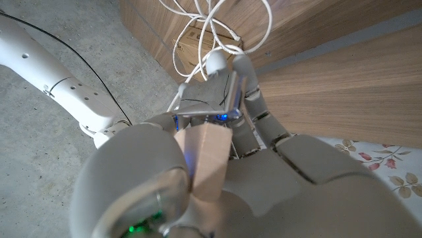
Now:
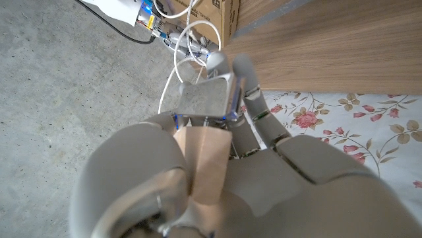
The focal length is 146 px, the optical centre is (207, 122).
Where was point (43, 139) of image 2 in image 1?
[34, 169]
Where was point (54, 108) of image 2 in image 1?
[53, 137]
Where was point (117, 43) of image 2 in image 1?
[125, 79]
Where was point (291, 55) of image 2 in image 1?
[286, 101]
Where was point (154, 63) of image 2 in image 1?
[157, 98]
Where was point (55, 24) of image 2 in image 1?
[70, 61]
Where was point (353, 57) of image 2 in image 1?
[344, 109]
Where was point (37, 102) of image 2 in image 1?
[37, 130]
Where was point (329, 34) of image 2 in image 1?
[319, 87]
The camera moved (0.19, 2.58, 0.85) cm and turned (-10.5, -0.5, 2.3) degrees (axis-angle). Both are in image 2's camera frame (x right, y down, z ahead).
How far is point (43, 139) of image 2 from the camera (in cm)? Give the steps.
In image 1: (34, 169)
Lens distortion: small
Corrected for the turn = (34, 169) rotated by (10.5, 0.5, -2.3) degrees = (46, 147)
Shift in y = 147 − 139 = 8 px, too small to triangulate
Depth ≈ 66.5 cm
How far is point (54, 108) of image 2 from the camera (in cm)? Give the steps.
In image 1: (53, 137)
Lens distortion: small
Corrected for the turn = (53, 137) rotated by (10.5, 0.5, -2.3) degrees = (57, 116)
Shift in y = 116 − 108 = 8 px, too small to triangulate
Depth ≈ 66.3 cm
